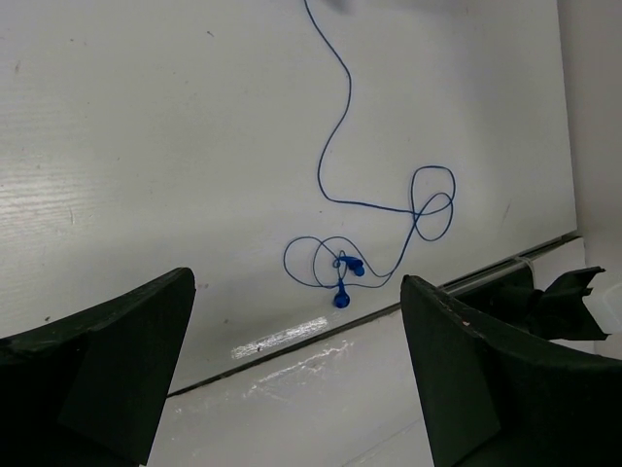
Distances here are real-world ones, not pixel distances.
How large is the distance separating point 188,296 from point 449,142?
45.8 cm

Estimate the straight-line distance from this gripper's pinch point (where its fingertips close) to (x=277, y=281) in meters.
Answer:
0.23

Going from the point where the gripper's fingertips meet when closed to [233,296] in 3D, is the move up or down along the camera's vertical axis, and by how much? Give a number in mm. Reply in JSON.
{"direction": "down", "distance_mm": 38}

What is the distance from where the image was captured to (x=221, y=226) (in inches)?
13.68

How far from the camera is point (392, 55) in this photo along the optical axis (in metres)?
0.46

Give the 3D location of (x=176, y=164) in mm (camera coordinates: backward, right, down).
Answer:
(-326, -115, -62)

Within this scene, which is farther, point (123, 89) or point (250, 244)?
point (250, 244)

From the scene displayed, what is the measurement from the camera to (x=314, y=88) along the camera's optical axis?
39.9 centimetres

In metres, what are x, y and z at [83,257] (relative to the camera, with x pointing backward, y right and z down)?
(-0.290, -0.175, 0.016)

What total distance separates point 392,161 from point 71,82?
0.33 m

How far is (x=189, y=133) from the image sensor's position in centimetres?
33.1

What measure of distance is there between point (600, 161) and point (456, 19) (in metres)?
0.39

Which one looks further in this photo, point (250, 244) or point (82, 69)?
point (250, 244)

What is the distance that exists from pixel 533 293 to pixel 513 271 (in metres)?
0.08

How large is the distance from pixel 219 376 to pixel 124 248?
0.14 meters

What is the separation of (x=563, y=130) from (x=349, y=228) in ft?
1.69

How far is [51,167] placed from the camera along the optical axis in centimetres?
27.9

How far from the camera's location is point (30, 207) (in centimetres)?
27.2

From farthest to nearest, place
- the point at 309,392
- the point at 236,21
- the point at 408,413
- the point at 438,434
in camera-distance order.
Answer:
the point at 408,413, the point at 309,392, the point at 236,21, the point at 438,434

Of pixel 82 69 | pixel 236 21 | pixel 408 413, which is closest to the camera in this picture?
pixel 82 69

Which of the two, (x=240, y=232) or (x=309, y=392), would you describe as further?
(x=309, y=392)

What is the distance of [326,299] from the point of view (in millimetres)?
411

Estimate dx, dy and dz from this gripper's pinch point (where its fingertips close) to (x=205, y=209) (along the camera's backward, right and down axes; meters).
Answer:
(-0.190, -0.088, -0.041)

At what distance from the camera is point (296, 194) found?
0.39 m

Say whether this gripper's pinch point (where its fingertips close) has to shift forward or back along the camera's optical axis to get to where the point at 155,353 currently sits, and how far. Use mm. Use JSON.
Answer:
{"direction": "back", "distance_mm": 34}

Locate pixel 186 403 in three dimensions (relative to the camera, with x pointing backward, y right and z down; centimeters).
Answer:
(-33.0, -10.9, 14.4)

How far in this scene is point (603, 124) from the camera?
65.8cm
